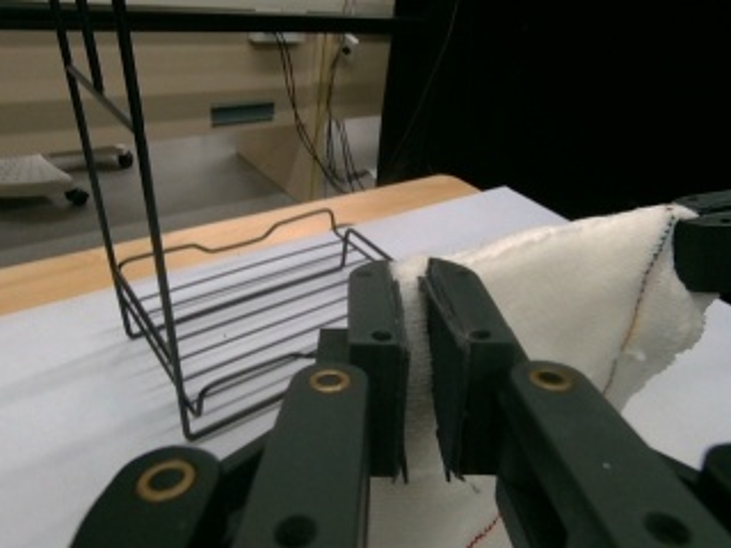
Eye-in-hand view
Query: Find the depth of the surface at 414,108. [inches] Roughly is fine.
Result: 60 inches.
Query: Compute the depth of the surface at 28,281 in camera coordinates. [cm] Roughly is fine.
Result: It's 42 centimetres away.
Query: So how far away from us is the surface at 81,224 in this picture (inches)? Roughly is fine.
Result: The surface at 81,224 sits about 62 inches away.
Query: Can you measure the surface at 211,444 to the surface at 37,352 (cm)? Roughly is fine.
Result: About 15 centimetres apart.
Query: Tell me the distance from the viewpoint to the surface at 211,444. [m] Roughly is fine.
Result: Approximately 0.30 metres.
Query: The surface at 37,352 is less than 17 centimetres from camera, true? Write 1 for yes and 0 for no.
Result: 0
